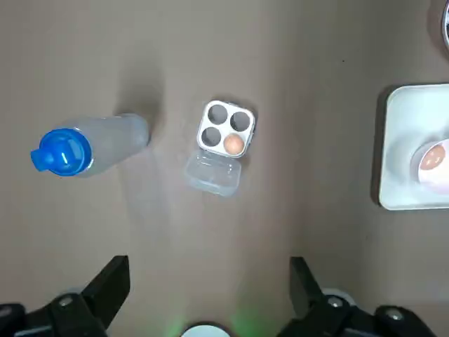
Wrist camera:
Q1. please estimate depth for the brown egg at (233,143)
A1. About 53.8 centimeters.

Q2. is the egg carton at (225,119) over 6 centimeters wide
Return a boolean.
A2. True

Q3. In the real world, how wide is the brown egg at (233,143)?
A3. About 3.9 centimeters.

Q4. Tell me the distance from the camera to the egg carton at (225,119).
A4. About 56.0 centimeters.

